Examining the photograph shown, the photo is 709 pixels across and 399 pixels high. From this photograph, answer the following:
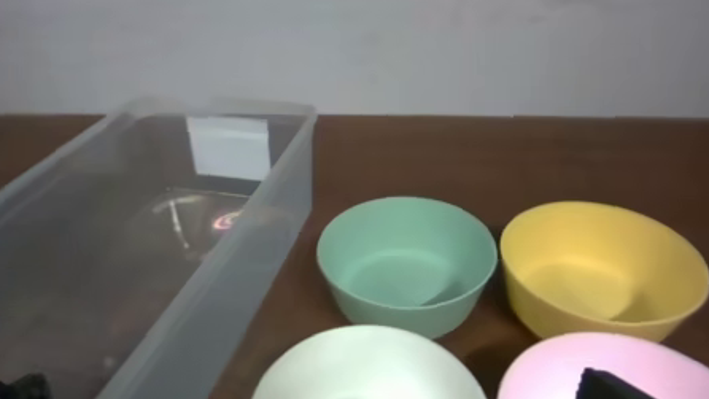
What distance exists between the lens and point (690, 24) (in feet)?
1.829

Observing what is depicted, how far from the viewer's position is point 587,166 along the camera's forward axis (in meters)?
0.529

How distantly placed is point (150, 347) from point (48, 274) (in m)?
0.209

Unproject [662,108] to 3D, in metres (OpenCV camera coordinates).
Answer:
(0.340, -0.100, 0.607)

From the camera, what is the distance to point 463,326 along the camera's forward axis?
1.186ft

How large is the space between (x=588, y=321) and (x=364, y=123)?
0.388 meters

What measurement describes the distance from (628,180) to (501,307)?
22.0 centimetres

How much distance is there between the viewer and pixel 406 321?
317 mm

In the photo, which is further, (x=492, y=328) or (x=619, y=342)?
(x=492, y=328)

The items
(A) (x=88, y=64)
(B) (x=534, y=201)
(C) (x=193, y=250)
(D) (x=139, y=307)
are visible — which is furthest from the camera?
(A) (x=88, y=64)

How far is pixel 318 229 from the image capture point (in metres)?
0.457

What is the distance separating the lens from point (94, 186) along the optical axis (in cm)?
41.0

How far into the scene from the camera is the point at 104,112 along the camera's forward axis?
70.6 centimetres

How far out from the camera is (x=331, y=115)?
0.655m

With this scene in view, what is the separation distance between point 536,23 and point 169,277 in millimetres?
458

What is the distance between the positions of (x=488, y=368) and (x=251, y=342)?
15.8cm

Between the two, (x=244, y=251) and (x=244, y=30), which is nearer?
(x=244, y=251)

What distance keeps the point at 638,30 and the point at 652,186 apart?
0.180 metres

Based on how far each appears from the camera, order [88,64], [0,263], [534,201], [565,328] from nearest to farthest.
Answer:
[565,328] → [0,263] → [534,201] → [88,64]

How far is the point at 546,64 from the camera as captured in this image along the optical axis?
597 mm

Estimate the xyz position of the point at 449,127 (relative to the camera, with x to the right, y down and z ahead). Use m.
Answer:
(0.108, -0.083, 0.614)

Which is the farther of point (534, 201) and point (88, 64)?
point (88, 64)

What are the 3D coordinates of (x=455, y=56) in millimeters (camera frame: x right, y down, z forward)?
(113, -163, 605)
